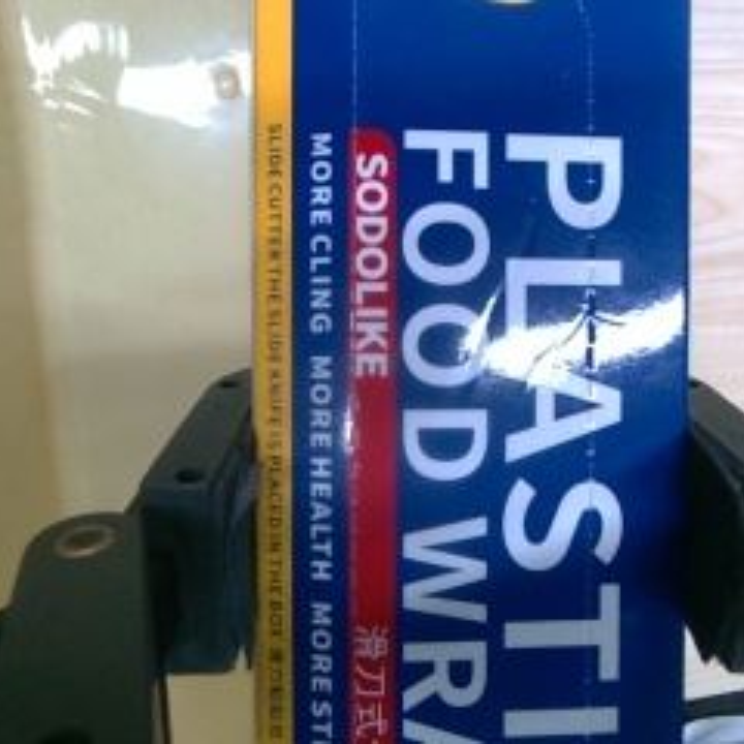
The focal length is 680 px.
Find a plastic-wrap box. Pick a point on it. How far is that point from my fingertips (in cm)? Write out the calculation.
Where the fingertips would meet: pixel (442, 417), depth ≈ 11.4 cm
Plastic-wrap box: pixel (472, 193), depth ≈ 8.0 cm
Ahead = object depth - fingertip depth = 8.0 - 11.4 = -3.4 cm
Right of the fingertips ≈ 0.1 cm
Down from the fingertips ≈ -2.9 cm
Distance = √(ahead² + right² + down²) = √((-3.4)² + 0.1² + (-2.9)²) = 4.5 cm
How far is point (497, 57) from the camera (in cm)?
7.9
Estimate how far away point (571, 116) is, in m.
0.08
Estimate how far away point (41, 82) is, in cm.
21.9
